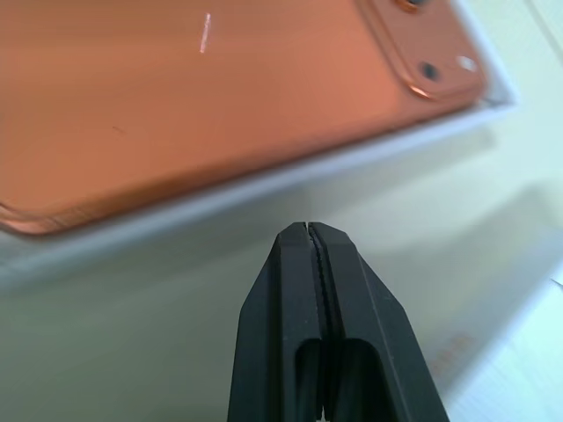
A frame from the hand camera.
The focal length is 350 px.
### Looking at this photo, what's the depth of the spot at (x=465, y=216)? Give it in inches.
Depth: 6 in.

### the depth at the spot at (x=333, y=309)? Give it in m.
About 0.06 m from the camera.

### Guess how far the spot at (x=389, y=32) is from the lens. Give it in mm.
125 mm.

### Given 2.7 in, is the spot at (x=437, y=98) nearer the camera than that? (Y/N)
N.

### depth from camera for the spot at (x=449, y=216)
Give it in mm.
Depth: 137 mm.

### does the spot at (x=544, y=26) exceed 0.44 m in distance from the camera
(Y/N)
N.

